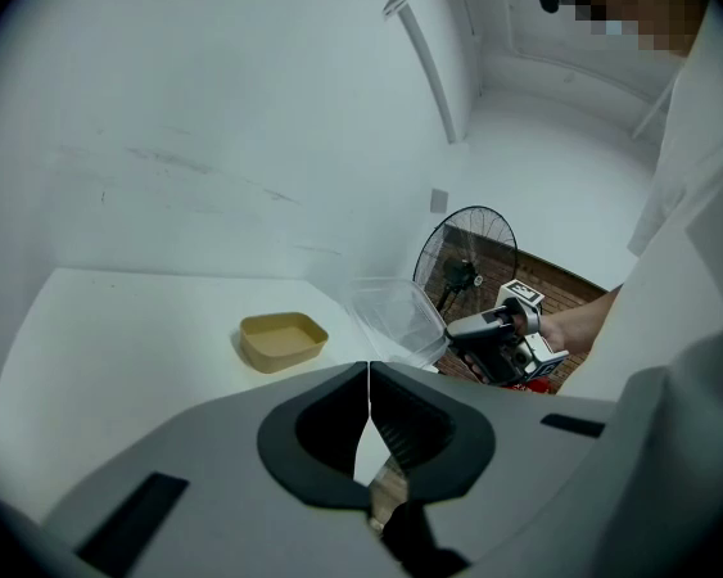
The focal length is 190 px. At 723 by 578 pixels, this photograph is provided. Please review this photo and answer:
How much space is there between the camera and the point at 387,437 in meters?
0.096

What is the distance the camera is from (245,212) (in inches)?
19.75

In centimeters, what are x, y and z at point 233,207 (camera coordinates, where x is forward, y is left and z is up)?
(46.6, 36.7, 22.5)

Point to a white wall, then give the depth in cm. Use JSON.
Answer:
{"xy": [215, 138], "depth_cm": 33.7}

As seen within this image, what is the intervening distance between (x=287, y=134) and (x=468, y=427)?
0.713m

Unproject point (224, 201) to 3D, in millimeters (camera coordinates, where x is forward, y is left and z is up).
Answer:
(439, 380, 234)

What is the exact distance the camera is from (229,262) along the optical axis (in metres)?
0.528

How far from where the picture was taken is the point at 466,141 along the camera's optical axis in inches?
52.82

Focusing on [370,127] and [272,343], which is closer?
[272,343]

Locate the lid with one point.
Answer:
(401, 317)

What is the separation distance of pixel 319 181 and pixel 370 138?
344 mm

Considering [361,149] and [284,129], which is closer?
[284,129]

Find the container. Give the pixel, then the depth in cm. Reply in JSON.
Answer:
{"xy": [281, 339], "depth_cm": 38.7}

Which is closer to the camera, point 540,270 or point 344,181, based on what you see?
point 344,181

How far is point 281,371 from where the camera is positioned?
0.327 metres

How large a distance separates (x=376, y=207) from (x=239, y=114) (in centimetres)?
74.7

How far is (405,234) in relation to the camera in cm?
134.5

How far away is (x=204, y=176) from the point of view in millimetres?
369

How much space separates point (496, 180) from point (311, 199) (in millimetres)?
1566

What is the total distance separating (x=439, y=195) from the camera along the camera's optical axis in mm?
1484
